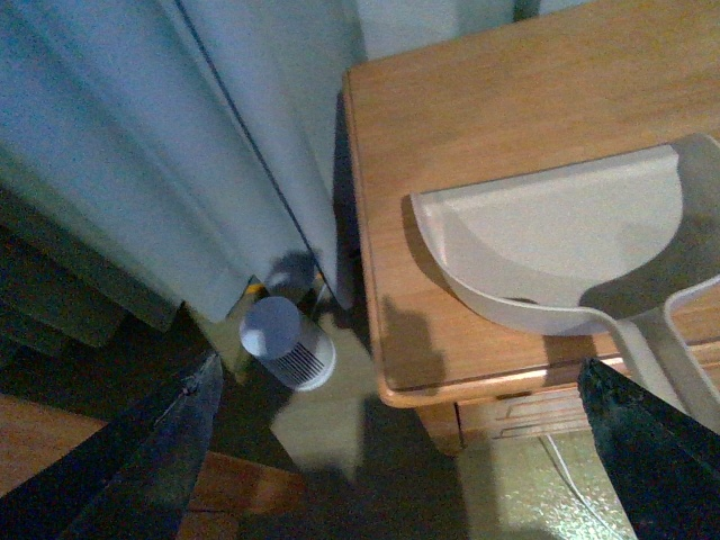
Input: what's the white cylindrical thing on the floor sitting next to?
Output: It's on the floor between the curtain and the wooden furniture.
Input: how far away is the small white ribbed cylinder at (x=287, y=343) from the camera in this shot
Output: 74.1 cm or so.
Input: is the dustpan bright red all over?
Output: No, the dustpan is a pale off-white or light grey.
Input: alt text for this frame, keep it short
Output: Dustpan on a wooden surface beside curtains
